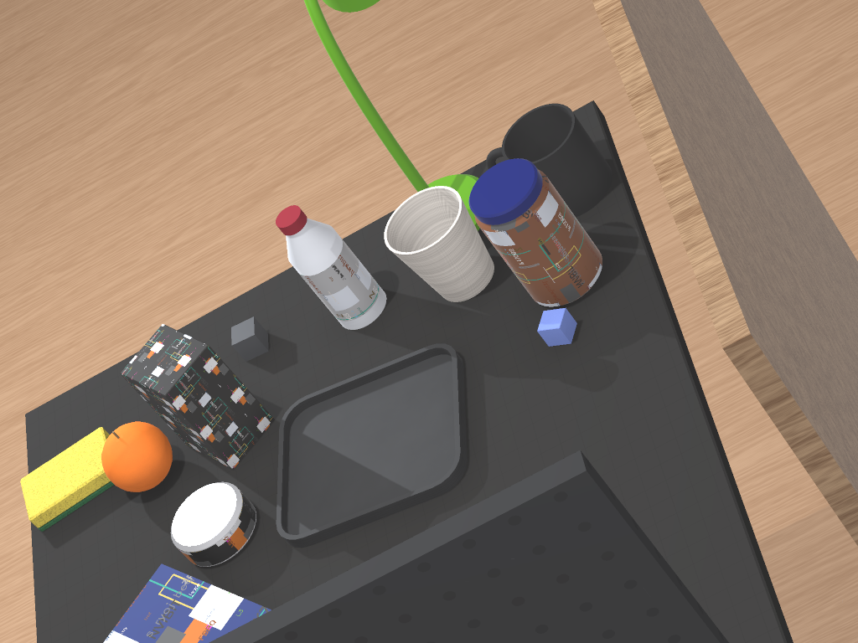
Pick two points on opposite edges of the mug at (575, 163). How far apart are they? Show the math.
True size ≈ 11.8 cm
Endpoints: (510, 128), (611, 183)
Apparent size = √((611 - 510)² + (183 - 128)²) = 115 px
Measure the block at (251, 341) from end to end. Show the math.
True size ≈ 4.0 cm
Endpoints: (241, 322), (258, 355)
Apparent size = √((258 - 241)² + (355 - 322)²) = 37 px
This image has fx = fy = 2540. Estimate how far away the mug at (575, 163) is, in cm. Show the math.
Depth = focal length · true size / apparent size = 2540 · 11.8 / 115 = 260.6 cm
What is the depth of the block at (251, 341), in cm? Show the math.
Depth = focal length · true size / apparent size = 2540 · 4.0 / 37 = 274.6 cm
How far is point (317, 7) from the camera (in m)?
2.56
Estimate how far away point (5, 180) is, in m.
5.08
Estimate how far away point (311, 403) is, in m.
2.62
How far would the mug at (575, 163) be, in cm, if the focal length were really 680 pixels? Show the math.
Depth = focal length · true size / apparent size = 680 · 11.8 / 115 = 69.8 cm
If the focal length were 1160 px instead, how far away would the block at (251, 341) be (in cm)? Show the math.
Depth = focal length · true size / apparent size = 1160 · 4.0 / 37 = 125.4 cm
